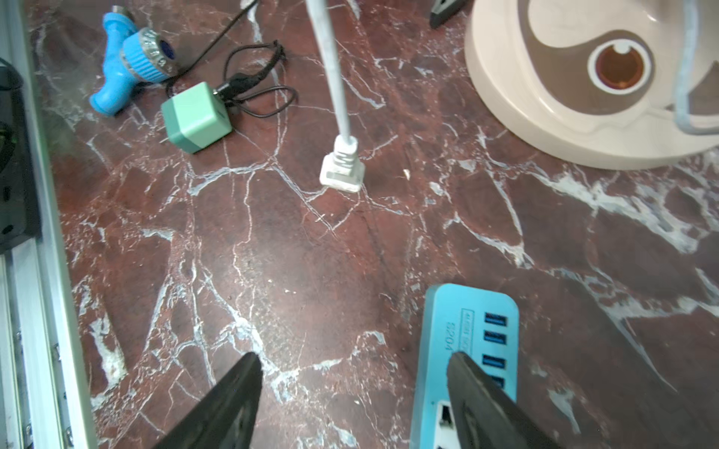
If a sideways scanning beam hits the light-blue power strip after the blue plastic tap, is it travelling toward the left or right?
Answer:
right
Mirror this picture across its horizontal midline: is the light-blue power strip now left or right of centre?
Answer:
right
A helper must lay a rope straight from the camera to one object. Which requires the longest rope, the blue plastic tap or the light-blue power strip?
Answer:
the blue plastic tap
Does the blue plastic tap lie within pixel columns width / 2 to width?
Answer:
no
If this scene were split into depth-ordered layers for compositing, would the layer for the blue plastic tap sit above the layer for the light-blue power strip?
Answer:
no
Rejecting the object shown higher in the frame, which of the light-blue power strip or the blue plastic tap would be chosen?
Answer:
the light-blue power strip
